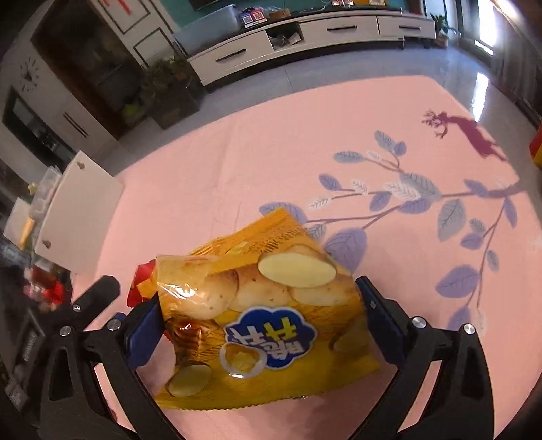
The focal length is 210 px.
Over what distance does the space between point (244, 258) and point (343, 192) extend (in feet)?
0.370

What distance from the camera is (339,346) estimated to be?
0.278ft

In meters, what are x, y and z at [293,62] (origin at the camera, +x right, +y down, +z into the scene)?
(0.176, -1.192, 1.257)

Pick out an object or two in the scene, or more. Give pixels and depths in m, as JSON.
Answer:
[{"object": "yellow chip bag", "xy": [268, 315], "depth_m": 0.083}, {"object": "pink cloth", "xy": [237, 163], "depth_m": 0.233}]

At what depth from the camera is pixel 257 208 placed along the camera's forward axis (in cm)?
19.3

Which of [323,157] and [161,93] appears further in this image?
[161,93]

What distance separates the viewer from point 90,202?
0.831 feet

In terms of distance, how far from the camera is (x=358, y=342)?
0.085 metres

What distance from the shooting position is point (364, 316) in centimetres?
8.8

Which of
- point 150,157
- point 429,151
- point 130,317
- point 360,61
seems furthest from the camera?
point 360,61

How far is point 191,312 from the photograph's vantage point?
8.2 cm

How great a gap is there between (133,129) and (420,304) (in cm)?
278.1

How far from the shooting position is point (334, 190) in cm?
17.5

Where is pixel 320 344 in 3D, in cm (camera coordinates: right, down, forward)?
(2.3, 5.9, 8.4)

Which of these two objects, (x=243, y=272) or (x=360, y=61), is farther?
(x=360, y=61)

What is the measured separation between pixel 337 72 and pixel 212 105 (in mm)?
883

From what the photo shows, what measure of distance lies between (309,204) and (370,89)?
20.4 cm

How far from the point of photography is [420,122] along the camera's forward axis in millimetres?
175
